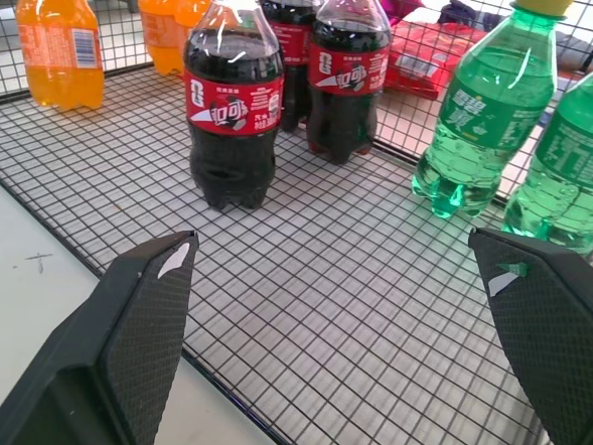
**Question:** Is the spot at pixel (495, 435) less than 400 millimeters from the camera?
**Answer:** Yes.

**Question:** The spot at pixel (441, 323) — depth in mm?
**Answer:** 240 millimeters.

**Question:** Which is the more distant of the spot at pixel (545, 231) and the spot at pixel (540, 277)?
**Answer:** The spot at pixel (545, 231).

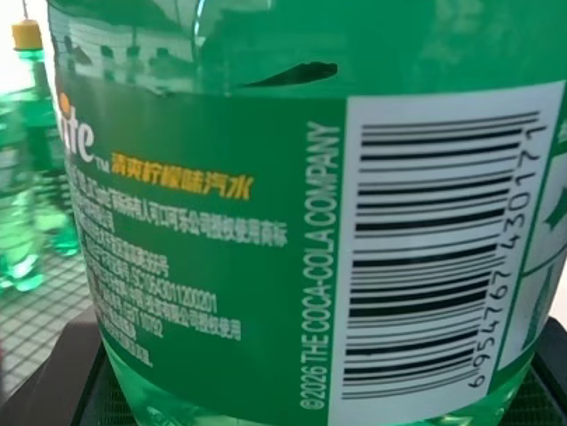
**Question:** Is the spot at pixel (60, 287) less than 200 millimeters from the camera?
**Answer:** No.

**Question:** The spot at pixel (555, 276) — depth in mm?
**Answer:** 62 millimeters.

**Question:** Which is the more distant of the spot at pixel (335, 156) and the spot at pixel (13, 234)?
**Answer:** The spot at pixel (13, 234).

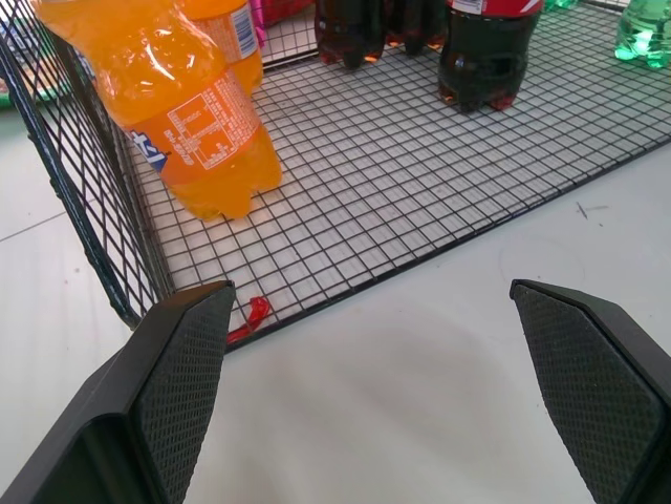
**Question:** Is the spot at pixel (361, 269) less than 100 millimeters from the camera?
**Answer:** No.

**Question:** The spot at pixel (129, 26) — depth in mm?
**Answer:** 169 millimeters.

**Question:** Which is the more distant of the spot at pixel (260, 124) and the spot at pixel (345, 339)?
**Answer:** The spot at pixel (260, 124).

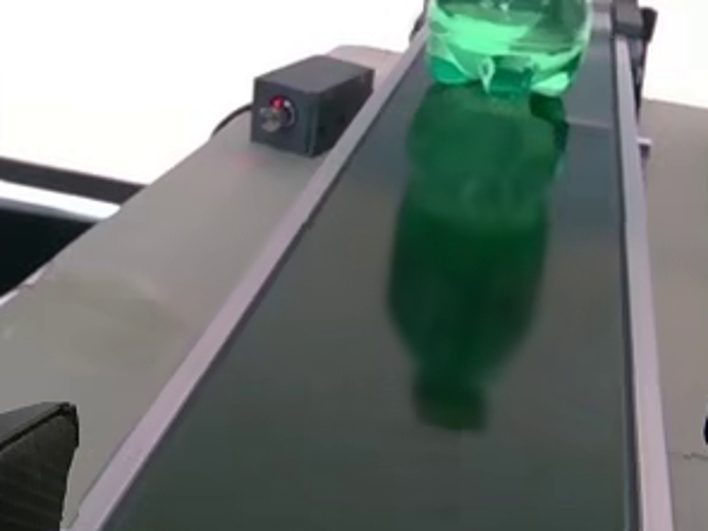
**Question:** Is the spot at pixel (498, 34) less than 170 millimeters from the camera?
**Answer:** No.

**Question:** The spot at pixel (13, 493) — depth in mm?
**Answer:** 81 millimeters.

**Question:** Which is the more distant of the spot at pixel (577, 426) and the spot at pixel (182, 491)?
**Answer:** The spot at pixel (577, 426).

